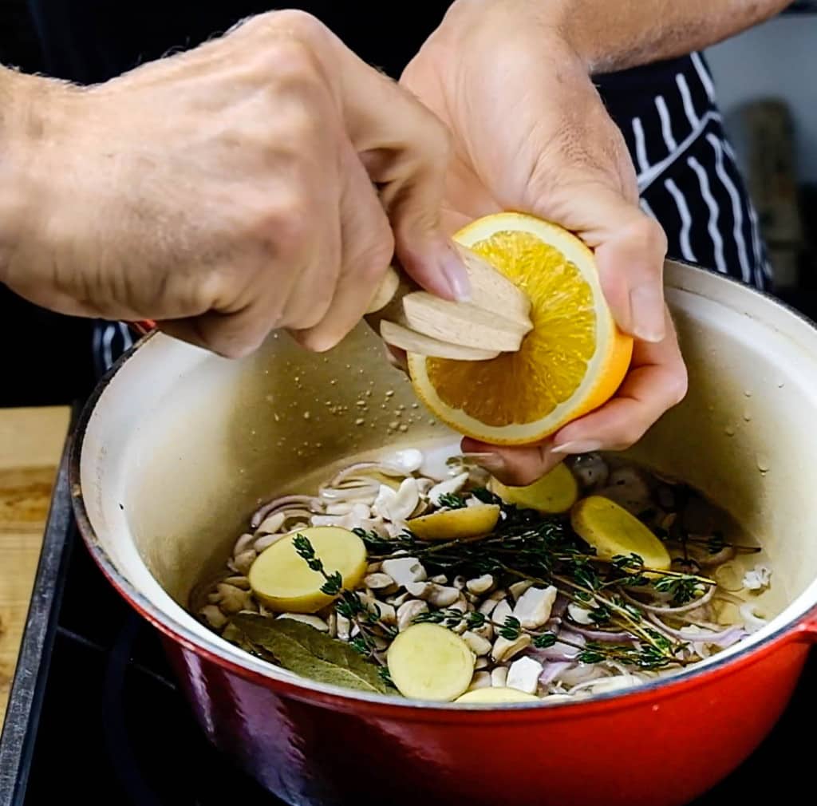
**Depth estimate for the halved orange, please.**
Close to 64.8 centimetres.

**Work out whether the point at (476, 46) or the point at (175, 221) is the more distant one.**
The point at (476, 46).

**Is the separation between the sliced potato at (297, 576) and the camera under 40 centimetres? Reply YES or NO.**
NO

